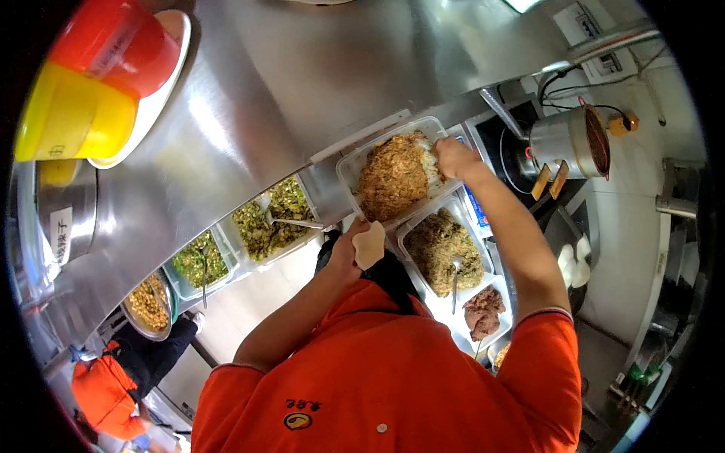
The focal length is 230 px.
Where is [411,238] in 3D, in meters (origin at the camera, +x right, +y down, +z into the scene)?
(0.138, 0.050, 0.631)

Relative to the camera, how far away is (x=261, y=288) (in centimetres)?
139.3

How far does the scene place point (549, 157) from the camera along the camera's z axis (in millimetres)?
439

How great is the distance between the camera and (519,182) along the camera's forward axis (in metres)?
0.558

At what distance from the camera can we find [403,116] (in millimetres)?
163

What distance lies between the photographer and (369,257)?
0.503 m

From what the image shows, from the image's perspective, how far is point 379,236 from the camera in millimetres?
493

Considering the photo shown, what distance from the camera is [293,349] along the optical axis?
1.119 feet

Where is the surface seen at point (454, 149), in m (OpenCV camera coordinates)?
(0.180, -0.137, 0.411)

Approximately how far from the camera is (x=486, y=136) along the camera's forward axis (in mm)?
544

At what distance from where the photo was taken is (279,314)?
1.269ft
